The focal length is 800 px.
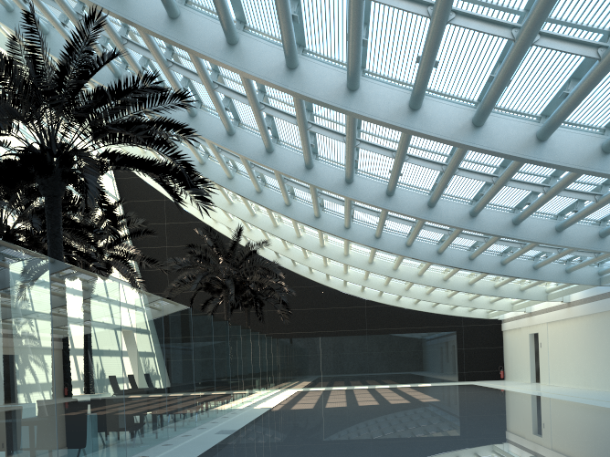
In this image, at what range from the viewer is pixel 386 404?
939 inches

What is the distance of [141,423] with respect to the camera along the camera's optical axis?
1256cm

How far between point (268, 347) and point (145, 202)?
13.1 metres

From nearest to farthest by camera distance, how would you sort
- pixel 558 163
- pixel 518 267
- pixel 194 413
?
1. pixel 558 163
2. pixel 194 413
3. pixel 518 267

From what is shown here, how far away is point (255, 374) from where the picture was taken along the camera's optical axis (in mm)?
29367

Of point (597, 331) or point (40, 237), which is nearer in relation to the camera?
point (40, 237)

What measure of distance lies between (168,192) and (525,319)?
26.1 m

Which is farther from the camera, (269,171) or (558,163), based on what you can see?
(269,171)

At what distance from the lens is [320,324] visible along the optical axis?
1671 inches

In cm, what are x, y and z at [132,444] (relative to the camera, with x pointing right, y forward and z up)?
(-266, 1192, -330)

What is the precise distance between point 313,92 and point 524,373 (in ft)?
92.0

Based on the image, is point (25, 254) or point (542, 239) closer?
point (25, 254)

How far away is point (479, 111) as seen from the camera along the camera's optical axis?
11529 mm

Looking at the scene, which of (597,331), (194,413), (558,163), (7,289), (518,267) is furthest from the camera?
(597,331)

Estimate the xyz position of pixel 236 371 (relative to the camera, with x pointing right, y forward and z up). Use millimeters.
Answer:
(-2125, 24141, -4371)

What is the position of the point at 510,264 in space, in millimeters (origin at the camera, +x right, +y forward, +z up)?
(6105, 23831, -1090)

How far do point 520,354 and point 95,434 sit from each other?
3098 cm

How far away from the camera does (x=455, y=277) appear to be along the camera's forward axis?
2989 cm

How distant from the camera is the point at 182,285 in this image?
96.8 feet

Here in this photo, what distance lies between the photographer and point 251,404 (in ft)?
86.3

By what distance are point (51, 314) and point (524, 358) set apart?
1229 inches

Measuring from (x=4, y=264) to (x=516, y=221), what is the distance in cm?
1232

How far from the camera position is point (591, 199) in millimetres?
14998
